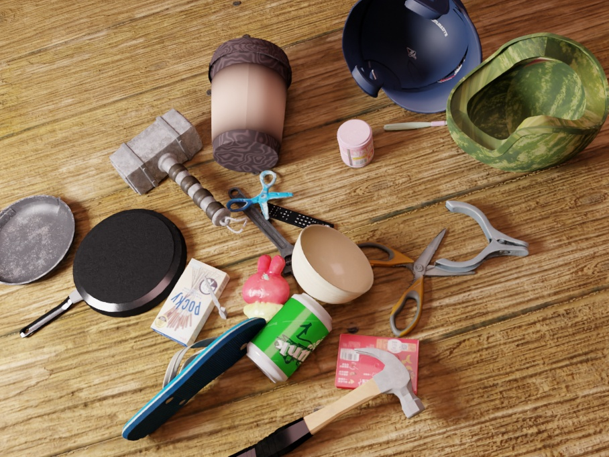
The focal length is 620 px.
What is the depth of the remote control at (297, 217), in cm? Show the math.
Opposite edges: (268, 206), (333, 227)
Physical size parallel to the image plane ≈ 13.2 cm
Size in the image = sqrt((333 - 268)^2 + (227 - 206)^2) = 68 px
Distance from the camera = focal length * physical size / size in the image = 620 * 13.2 / 68 = 120.4 cm
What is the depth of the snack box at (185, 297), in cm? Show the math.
Opposite edges: (211, 266), (169, 338)
Physical size parallel to the image plane ≈ 15.4 cm
Size in the image = sqrt((211 - 169)^2 + (338 - 266)^2) = 83 px
Distance from the camera = focal length * physical size / size in the image = 620 * 15.4 / 83 = 115.0 cm
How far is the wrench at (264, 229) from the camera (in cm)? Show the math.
Opposite edges: (232, 187), (292, 273)
Physical size parallel to the image plane ≈ 20.0 cm
Size in the image = sqrt((292 - 232)^2 + (273 - 187)^2) = 105 px
Distance from the camera = focal length * physical size / size in the image = 620 * 20.0 / 105 = 118.1 cm
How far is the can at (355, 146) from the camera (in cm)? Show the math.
Opposite edges: (355, 119), (355, 168)
Physical size parallel to the image plane ≈ 9.5 cm
Size in the image = 168 - 119 = 49 px
Distance from the camera = focal length * physical size / size in the image = 620 * 9.5 / 49 = 120.2 cm
